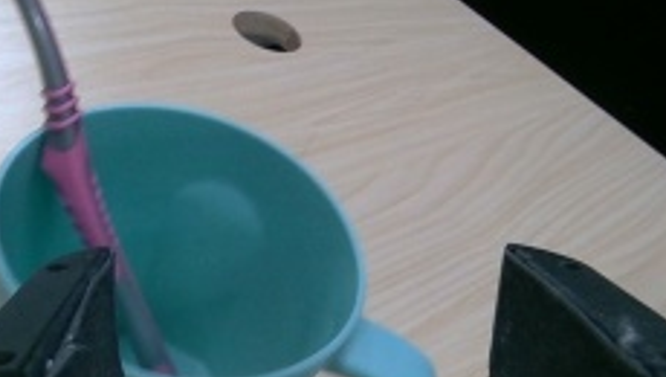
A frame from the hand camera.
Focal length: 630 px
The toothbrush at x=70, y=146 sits 13.9 cm from the camera.
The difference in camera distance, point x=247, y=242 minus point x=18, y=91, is -10.8 cm.
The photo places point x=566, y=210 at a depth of 41.6 cm.
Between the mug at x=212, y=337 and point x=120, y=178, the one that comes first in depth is point x=120, y=178.
